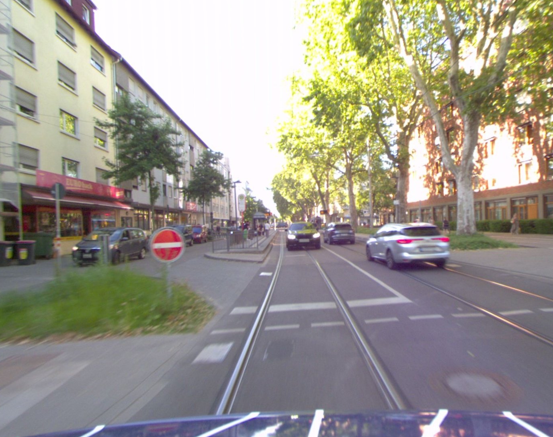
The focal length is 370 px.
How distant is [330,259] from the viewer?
16248 mm

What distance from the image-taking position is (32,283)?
42.2 feet

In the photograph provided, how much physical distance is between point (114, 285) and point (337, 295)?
4.90 meters

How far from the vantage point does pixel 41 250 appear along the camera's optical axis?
19423 mm

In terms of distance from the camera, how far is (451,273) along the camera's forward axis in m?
10.3

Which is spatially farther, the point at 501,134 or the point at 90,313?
the point at 501,134

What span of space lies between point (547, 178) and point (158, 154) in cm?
2805

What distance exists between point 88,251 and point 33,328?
451 inches

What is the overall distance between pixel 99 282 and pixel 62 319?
2.44 meters

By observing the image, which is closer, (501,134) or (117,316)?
(117,316)

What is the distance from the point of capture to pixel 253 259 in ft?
52.3

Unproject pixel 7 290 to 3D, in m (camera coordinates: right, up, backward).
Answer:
(-7.68, -2.10, -11.68)

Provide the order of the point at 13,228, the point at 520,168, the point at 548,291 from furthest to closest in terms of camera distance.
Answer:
1. the point at 520,168
2. the point at 13,228
3. the point at 548,291

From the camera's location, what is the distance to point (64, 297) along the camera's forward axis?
7243 mm

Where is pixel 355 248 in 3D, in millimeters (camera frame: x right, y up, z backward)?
(5083, -1892, -22304)

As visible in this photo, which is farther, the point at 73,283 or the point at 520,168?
the point at 520,168

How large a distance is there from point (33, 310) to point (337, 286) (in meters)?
6.43

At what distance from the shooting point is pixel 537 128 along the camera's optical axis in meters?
26.8

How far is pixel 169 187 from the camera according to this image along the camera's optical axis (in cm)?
4281

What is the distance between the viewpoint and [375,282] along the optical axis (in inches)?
381

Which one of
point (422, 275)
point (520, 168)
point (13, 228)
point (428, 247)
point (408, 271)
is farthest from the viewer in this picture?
point (520, 168)

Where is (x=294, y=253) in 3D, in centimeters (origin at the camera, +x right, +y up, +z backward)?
(116, -196, -2042)

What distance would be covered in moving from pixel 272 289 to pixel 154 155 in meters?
16.5
